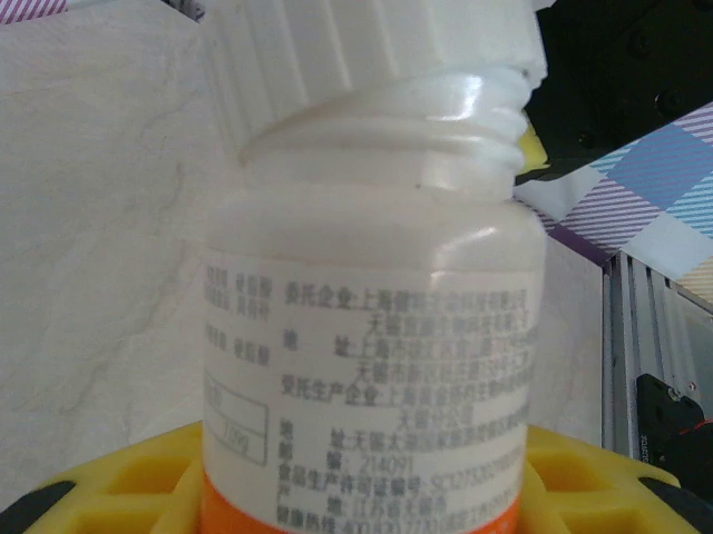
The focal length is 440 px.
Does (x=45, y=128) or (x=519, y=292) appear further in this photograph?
(x=45, y=128)

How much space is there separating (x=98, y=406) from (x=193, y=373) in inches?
2.27

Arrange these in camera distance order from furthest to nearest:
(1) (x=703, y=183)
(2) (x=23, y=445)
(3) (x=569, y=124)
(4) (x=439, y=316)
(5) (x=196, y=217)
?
(1) (x=703, y=183) > (5) (x=196, y=217) > (2) (x=23, y=445) > (3) (x=569, y=124) > (4) (x=439, y=316)

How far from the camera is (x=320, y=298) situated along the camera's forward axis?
48 millimetres

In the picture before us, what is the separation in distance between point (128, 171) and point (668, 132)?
581 millimetres

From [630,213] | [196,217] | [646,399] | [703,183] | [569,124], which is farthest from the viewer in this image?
[630,213]

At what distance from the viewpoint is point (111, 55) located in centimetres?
47.9

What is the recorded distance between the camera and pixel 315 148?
52 mm

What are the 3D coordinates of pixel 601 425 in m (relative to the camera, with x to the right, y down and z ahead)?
(0.227, 0.143, 0.393)

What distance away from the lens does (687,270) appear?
1.920 feet

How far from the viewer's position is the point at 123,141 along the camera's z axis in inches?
15.87

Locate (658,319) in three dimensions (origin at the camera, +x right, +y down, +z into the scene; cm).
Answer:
(37.8, 6.3, 53.0)

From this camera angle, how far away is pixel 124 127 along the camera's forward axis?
415 mm

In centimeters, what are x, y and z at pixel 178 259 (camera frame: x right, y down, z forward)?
(-13.5, -0.7, 34.5)

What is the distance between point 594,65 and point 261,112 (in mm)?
97

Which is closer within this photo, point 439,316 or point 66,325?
point 439,316

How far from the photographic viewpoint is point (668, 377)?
1.537ft

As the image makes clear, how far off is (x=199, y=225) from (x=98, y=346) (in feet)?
0.433

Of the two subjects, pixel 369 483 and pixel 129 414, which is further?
pixel 129 414

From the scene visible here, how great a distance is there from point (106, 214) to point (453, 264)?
1.203 feet

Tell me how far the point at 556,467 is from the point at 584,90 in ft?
0.313

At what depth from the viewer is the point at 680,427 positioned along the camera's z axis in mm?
412

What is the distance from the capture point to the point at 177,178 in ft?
1.309
